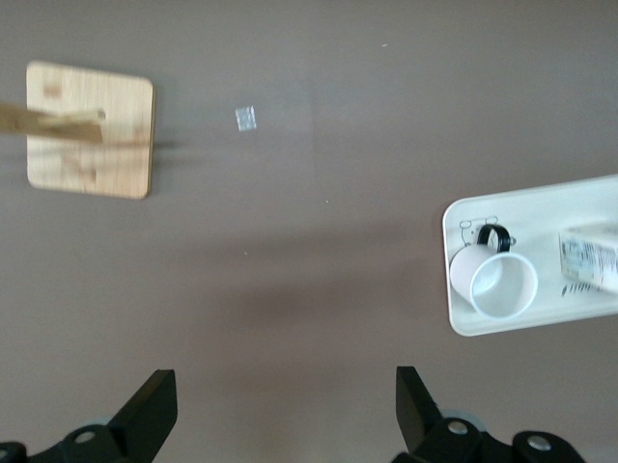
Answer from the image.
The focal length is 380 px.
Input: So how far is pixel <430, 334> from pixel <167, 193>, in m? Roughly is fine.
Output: 0.45 meters
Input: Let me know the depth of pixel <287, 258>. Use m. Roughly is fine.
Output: 0.56 meters
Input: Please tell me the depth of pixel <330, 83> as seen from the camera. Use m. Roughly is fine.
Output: 0.52 meters
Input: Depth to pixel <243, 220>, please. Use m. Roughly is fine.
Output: 0.54 meters
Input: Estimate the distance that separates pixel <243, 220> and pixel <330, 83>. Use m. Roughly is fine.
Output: 0.23 meters
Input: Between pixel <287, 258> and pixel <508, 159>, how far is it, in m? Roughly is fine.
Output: 0.36 meters
